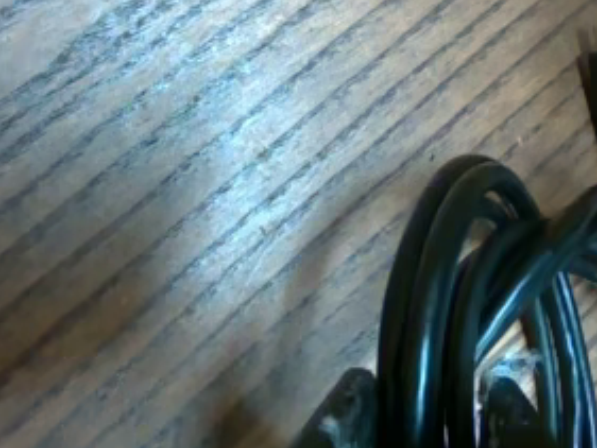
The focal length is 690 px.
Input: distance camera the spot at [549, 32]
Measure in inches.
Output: 6.1 inches.
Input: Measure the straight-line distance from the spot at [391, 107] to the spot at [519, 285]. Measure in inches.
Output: 1.9 inches.
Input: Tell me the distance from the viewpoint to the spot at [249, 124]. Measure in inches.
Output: 5.5 inches.
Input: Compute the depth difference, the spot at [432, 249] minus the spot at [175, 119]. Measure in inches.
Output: -1.0 inches.
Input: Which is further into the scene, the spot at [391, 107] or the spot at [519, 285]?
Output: The spot at [391, 107].
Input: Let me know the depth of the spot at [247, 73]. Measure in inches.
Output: 5.5 inches.
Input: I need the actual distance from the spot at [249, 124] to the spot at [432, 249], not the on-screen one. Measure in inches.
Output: 1.9 inches.
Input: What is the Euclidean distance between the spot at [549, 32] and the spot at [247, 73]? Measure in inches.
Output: 2.9 inches.
